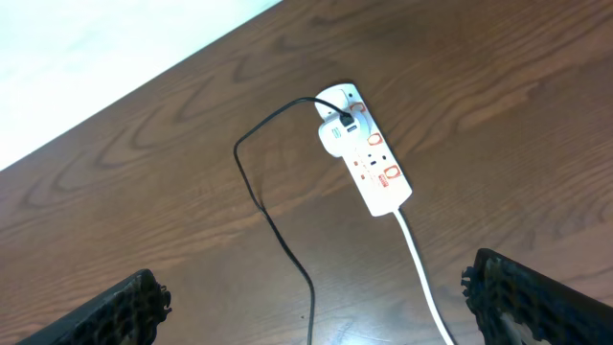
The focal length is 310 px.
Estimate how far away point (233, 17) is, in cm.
55.8
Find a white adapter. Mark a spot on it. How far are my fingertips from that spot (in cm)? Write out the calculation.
Where the fingertips would meet: pixel (302, 285), depth ≈ 9.5 cm
White adapter: pixel (351, 140), depth ≈ 42.8 cm
Forward = object depth - fingertip depth = 42.8 - 9.5 = 33.3 cm
Right of the fingertips ≈ 6.7 cm
Down from the fingertips ≈ -7.7 cm
Straight-line distance = √(forward² + right² + down²) = √(33.3² + 6.7² + (-7.7)²) = 34.8 cm
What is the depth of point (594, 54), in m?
0.42
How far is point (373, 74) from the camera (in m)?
0.49
